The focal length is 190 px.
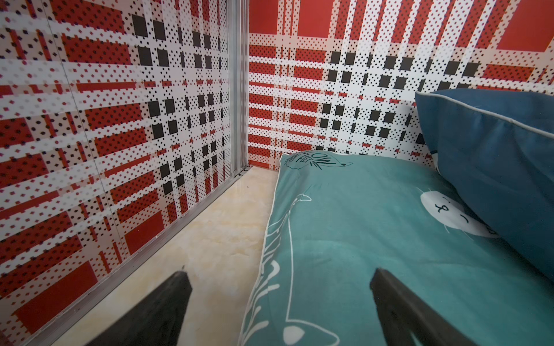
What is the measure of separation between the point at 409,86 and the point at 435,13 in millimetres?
120

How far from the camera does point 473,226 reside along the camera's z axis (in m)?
0.260

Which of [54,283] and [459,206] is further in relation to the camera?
[459,206]

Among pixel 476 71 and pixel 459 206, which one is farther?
pixel 476 71

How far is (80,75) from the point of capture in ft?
0.697

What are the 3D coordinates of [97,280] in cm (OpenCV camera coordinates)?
(-25.8, 14.7, 27.7)

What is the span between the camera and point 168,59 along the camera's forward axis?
307 mm

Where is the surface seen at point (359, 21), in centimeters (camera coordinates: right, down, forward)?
(16.9, -28.6, 39.6)

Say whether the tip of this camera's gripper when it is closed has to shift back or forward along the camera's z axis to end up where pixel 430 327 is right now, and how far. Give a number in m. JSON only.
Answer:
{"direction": "back", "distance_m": 0.035}

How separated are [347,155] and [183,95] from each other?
36.7 cm

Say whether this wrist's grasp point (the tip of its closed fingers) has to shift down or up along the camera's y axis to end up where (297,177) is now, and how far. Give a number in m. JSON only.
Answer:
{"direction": "up", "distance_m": 0.039}

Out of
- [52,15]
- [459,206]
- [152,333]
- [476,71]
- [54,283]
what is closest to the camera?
[152,333]

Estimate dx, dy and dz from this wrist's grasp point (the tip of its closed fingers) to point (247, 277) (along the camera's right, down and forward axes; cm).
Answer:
(-3.9, 8.1, 15.8)

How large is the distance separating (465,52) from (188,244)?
0.596 metres

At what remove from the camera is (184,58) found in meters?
0.337

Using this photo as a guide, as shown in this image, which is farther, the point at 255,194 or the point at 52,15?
the point at 255,194

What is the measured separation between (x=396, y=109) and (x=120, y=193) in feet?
1.806

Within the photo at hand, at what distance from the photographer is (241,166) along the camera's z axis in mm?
587

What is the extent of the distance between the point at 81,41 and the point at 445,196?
0.528 meters

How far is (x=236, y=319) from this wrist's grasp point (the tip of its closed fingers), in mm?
159

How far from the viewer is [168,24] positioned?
29.6 cm

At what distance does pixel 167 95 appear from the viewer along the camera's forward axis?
32.2cm

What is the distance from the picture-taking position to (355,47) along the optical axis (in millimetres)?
417

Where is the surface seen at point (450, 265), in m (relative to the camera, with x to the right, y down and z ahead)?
(0.181, 0.093, 0.203)

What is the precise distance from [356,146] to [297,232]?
1.151 feet

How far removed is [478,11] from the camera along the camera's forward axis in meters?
0.346

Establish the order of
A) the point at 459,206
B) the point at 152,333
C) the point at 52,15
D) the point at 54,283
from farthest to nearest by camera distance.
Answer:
1. the point at 459,206
2. the point at 54,283
3. the point at 52,15
4. the point at 152,333
